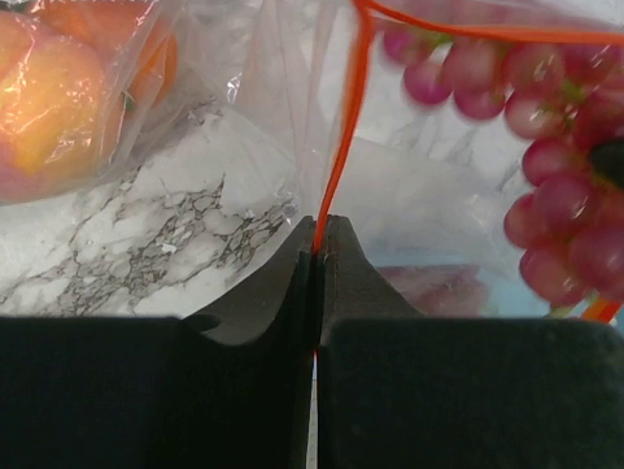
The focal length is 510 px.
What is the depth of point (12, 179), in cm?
20.7
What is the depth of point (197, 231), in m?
0.329
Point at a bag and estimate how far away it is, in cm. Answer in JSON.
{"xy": [441, 182], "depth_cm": 39.4}
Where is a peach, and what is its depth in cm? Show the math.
Pixel: (24, 112)
Edge pixels: (25, 16), (25, 199)
Size in the image = 199 - 16 = 183 px
True size ~ 7.6 cm
Depth = focal length * true size / size in the image = 510 * 7.6 / 183 = 21.2 cm
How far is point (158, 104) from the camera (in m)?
0.318
